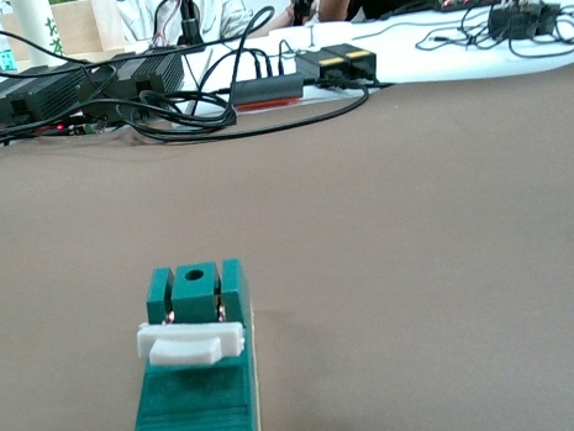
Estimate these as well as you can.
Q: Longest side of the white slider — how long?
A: It measures roughly 0.038m.
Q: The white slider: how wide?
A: I'd put it at 0.015m.
